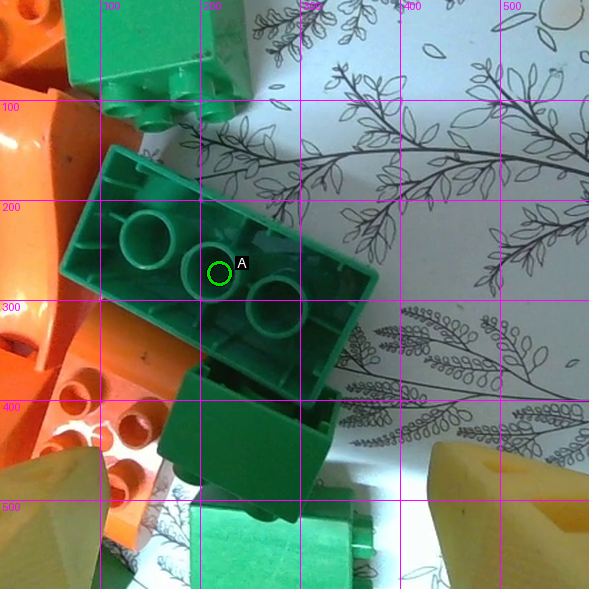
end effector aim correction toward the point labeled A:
Left by 0.4 in / up by 0.8 in.
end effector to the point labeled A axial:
1.6 in.
